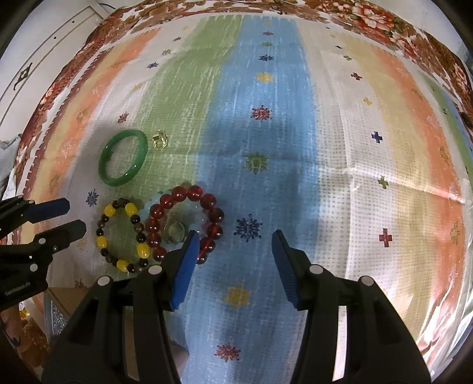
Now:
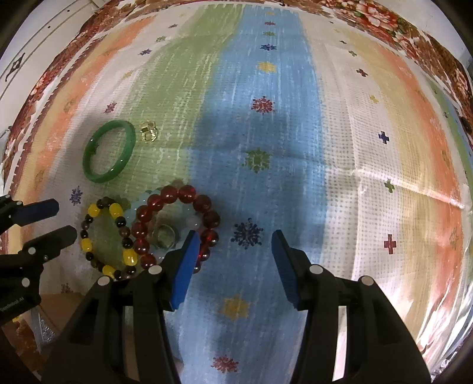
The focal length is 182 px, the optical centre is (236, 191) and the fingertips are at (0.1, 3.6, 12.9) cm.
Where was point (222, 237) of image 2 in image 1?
[226, 231]
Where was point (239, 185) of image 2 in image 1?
[241, 185]
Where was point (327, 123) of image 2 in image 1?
[321, 127]
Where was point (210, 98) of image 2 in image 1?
[213, 109]
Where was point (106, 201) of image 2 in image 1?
[121, 201]
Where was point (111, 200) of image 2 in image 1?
[126, 200]
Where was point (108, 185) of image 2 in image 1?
[122, 188]
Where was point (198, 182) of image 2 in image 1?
[204, 184]
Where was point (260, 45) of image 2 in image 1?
[259, 56]
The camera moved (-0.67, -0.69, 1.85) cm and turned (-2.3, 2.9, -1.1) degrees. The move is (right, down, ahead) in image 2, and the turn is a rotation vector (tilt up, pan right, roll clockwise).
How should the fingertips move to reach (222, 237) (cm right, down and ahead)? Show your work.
In image 1: (226, 231)
Lens distortion: small
Without the rotation = (226, 231) rotated by (2.3, -2.9, 1.1) degrees = (216, 223)
Shift in y = 223 - 237 = -14 px
Pixels from centre = 223 - 191 = 32 px
Depth = (focal length * move down - pixels from centre * move ahead) / shift = (182 * (-0.69) - 32 * 1.85) / (-14) = (-125.58 - 59.2) / (-14) = -184.78 / (-14) = 13.2 cm
Right of the camera = (x - centre x) * depth / focal length = (222 - 236) * 13.2 / 182 = -1.0 cm
Down from the camera = (y - centre y) * depth / focal length = (237 - 191) * 13.2 / 182 = 3.3 cm
Offset = (right, down, depth) - fingertips = (-1.0, 3.3, 13.2) - (0.1, 3.6, 12.9) = (-1.1, -0.3, 0.3) cm
If I closed now, would that point be between the fingertips? yes
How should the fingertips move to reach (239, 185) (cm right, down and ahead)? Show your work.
In image 1: (241, 185)
Lens distortion: small
Without the rotation = (241, 185) rotated by (2.3, -2.9, 1.1) degrees = (232, 178)
Shift in x = 232 - 239 = -7 px, too small to triangulate
Depth: about 14.1 cm
Right of the camera = (x - centre x) * depth / focal length = (239 - 236) * 14.1 / 182 = 0.2 cm
Down from the camera = (y - centre y) * depth / focal length = (185 - 191) * 14.1 / 182 = -0.5 cm
Offset = (right, down, depth) - fingertips = (0.2, -0.5, 14.1) - (0.1, 3.6, 12.9) = (0.1, -4.1, 1.2) cm
If I closed now, would that point be between the fingertips? no
